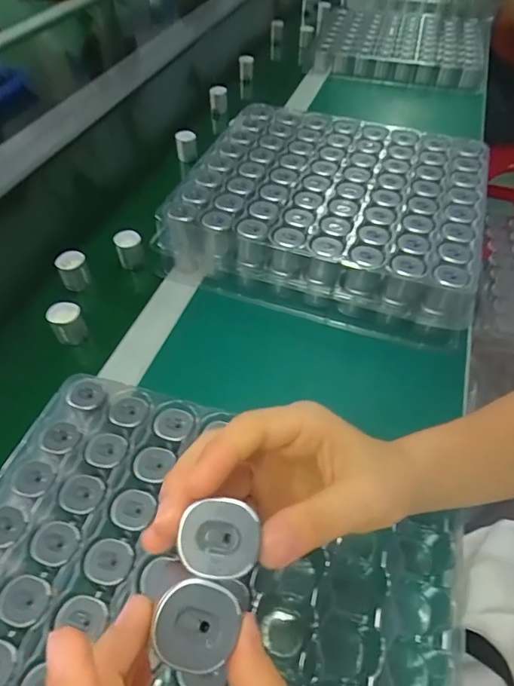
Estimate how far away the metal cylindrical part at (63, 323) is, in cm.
47.1
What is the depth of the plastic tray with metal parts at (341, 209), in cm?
56.2
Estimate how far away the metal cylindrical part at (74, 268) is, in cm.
52.3
